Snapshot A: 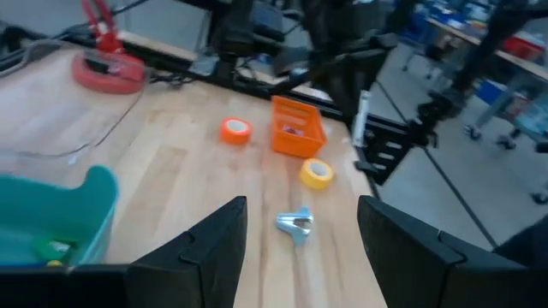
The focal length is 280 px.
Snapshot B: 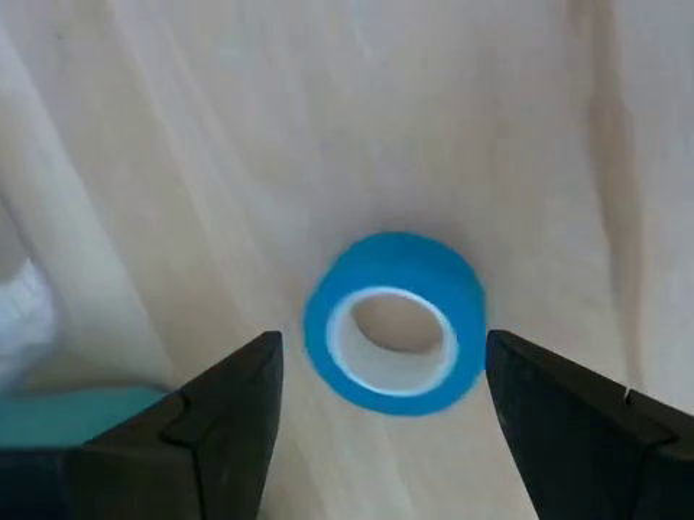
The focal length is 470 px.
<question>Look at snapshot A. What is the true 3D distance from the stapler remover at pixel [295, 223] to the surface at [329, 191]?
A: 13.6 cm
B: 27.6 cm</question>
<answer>A</answer>
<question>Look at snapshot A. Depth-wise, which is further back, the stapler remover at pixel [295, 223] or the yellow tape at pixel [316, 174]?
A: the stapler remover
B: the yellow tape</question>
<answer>B</answer>
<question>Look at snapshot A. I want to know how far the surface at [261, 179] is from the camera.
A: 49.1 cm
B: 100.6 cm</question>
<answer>A</answer>
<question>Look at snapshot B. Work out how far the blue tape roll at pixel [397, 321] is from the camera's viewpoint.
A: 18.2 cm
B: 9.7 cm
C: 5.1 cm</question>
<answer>A</answer>
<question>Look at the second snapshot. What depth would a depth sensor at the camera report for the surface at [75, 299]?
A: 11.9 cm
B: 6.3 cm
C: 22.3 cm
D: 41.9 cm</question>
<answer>C</answer>
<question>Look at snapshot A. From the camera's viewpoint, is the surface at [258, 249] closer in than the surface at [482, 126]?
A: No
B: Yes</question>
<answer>B</answer>
